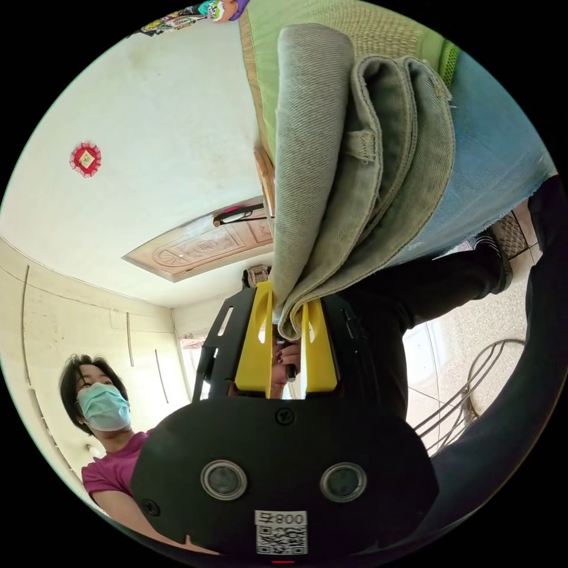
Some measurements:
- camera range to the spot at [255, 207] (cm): 140.0
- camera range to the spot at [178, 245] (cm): 171.8
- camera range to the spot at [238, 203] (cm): 137.6
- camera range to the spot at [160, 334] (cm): 306.0
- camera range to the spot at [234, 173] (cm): 103.8
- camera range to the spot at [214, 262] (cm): 243.0
